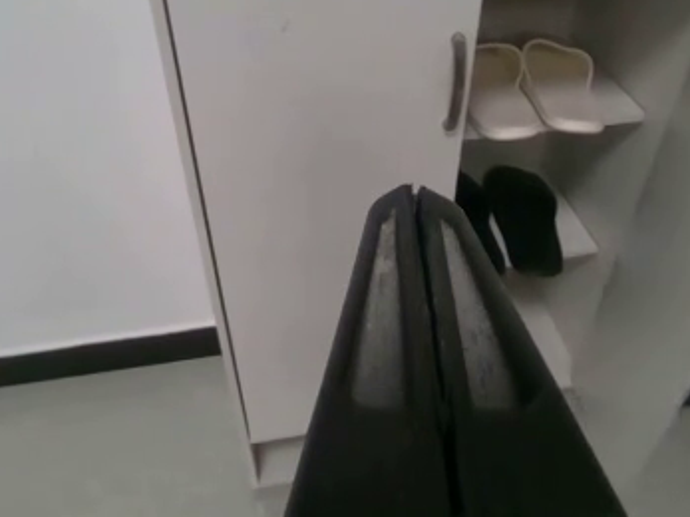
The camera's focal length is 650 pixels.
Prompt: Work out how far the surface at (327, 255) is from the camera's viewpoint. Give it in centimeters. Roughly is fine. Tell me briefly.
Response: It's roughly 76 cm from the lens.

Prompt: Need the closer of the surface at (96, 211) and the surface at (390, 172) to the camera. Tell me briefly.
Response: I'd say the surface at (390, 172).

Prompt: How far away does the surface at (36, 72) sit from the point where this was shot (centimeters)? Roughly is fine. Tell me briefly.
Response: Roughly 86 cm from the viewpoint.

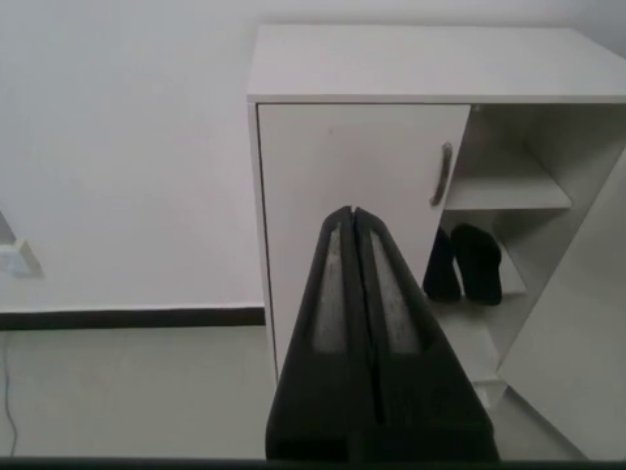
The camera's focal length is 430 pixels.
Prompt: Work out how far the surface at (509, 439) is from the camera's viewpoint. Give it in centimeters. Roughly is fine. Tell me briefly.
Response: It's roughly 109 cm from the lens.

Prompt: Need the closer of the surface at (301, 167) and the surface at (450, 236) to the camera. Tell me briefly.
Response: I'd say the surface at (301, 167).

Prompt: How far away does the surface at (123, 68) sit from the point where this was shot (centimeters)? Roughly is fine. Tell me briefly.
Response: Roughly 80 cm from the viewpoint.

